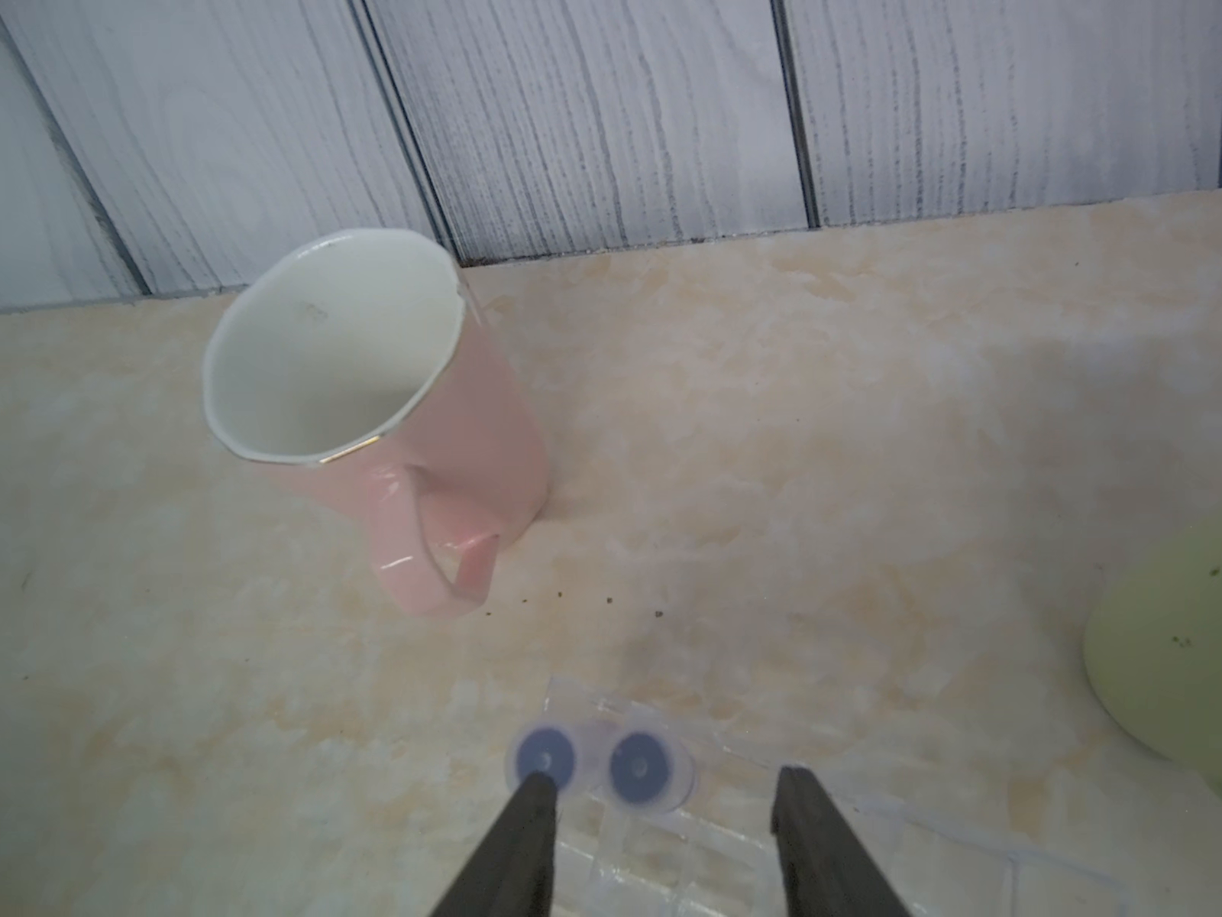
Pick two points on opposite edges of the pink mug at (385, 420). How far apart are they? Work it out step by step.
Physical span: about 6.7 cm
Opposite edges: (315, 498), (478, 319)
Span in pixels = sqrt((478 - 315)^2 + (498 - 319)^2) = 242 px
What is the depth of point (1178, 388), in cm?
23.5
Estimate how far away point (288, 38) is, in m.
0.24
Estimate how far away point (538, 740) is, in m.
0.11
